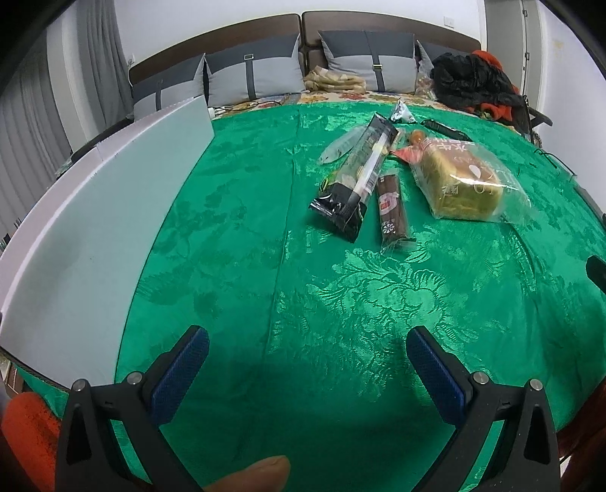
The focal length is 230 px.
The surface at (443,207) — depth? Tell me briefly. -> Roughly 6.8 inches from the viewpoint.
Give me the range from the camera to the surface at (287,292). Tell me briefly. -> Maybe 6.0 inches.
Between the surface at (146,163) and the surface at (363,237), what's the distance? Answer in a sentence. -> They're about 9.0 inches apart.
